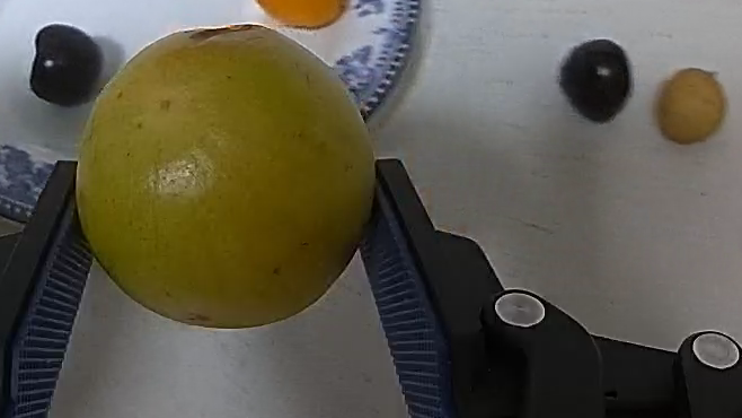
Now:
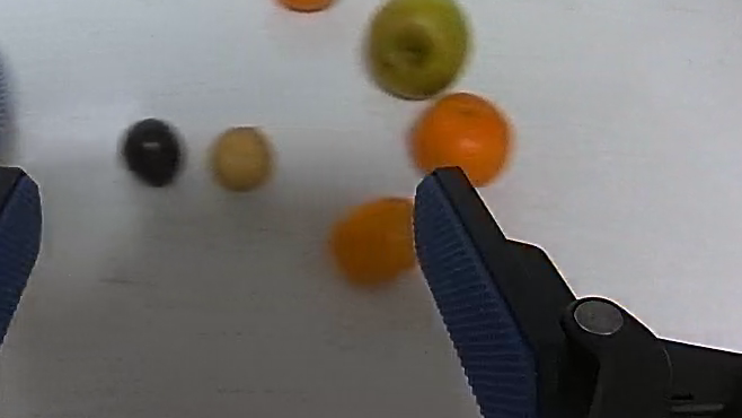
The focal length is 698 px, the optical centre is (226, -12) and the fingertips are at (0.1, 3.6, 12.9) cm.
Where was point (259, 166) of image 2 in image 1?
[715, 117]
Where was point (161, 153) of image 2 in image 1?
[611, 82]
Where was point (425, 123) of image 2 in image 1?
out of view
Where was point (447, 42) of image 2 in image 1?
out of view
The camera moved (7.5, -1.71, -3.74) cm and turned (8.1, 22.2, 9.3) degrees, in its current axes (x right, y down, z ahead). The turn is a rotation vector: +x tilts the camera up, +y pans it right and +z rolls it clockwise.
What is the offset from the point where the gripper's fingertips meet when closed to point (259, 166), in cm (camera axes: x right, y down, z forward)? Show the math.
Same point in image 1: (715, 117)
Lens distortion: too large to triangulate
Estimated depth ~ 26.6 cm
Right of the camera = (x - centre x) * depth / focal length = (259 - 226) * 26.6 / 698 = 1.3 cm
Down from the camera = (y - centre y) * depth / focal length = (166 - (-12)) * 26.6 / 698 = 6.8 cm
Offset = (right, down, depth) - fingertips = (1.3, 6.8, 26.6) - (0.1, 3.6, 12.9) = (1.2, 3.2, 13.7) cm
Between the fingers? no
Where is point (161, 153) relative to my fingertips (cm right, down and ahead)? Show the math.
Same point in image 1: (611, 82)
Lens distortion: too large to triangulate
Estimated depth ~ 27.1 cm
Right of the camera = (x - centre x) * depth / focal length = (161 - 226) * 27.1 / 698 = -2.5 cm
Down from the camera = (y - centre y) * depth / focal length = (153 - (-12)) * 27.1 / 698 = 6.4 cm
Offset = (right, down, depth) - fingertips = (-2.5, 6.4, 27.1) - (0.1, 3.6, 12.9) = (-2.6, 2.8, 14.2) cm
Between the fingers? no
